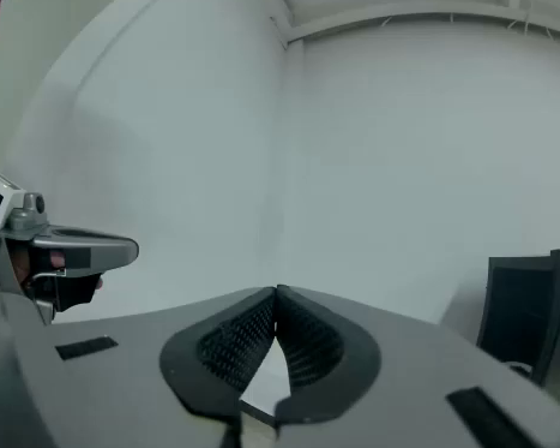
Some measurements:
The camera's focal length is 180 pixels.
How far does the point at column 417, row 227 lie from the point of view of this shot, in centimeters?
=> 75.1 centimeters
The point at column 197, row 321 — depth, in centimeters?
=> 7.1 centimeters
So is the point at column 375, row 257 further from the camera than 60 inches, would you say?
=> no
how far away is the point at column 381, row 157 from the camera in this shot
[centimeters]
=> 80.9 centimeters
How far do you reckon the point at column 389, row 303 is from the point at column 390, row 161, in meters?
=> 0.690 meters
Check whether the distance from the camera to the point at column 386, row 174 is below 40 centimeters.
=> no
